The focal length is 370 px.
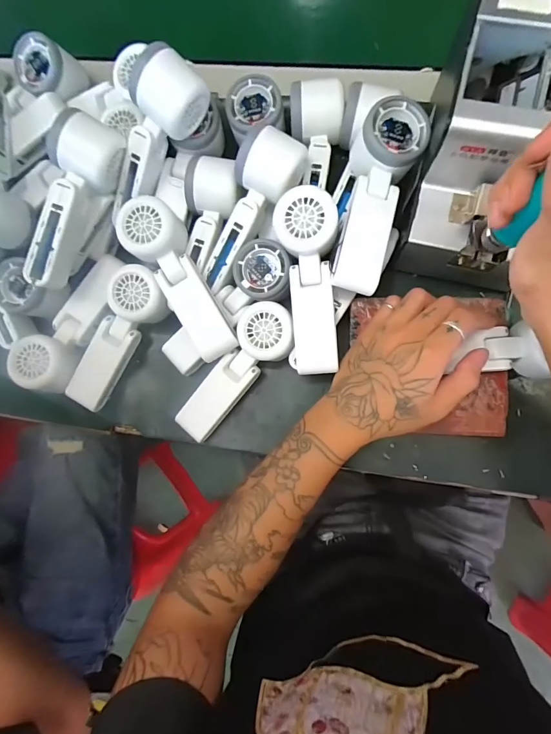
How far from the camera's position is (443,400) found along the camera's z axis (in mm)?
305

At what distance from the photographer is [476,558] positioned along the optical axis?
0.51 meters

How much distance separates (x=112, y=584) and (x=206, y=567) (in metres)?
0.33

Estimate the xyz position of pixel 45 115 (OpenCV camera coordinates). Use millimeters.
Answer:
(-297, -324, 476)

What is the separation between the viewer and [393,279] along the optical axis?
388 millimetres

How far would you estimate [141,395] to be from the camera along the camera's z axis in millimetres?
411

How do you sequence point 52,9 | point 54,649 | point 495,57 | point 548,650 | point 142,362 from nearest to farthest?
point 495,57 < point 142,362 < point 54,649 < point 52,9 < point 548,650

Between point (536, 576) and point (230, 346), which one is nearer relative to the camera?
point (230, 346)

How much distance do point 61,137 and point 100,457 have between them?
40.9 cm

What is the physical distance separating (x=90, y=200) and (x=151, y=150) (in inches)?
3.22

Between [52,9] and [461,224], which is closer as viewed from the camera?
[461,224]

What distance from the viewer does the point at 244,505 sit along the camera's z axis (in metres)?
0.33

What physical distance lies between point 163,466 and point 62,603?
582 mm

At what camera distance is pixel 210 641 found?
31.4cm

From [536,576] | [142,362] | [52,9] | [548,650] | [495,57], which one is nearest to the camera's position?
[495,57]

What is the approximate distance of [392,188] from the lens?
33.3cm

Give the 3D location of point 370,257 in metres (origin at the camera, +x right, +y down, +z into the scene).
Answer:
(0.083, -0.097, 0.324)

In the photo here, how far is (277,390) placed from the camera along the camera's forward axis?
414mm

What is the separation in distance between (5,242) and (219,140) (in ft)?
0.86

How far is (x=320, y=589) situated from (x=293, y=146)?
47.2 centimetres

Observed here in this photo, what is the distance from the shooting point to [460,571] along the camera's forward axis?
47.5cm

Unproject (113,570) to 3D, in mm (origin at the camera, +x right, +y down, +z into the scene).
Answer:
(-242, 304, 552)

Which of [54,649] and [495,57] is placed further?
[54,649]
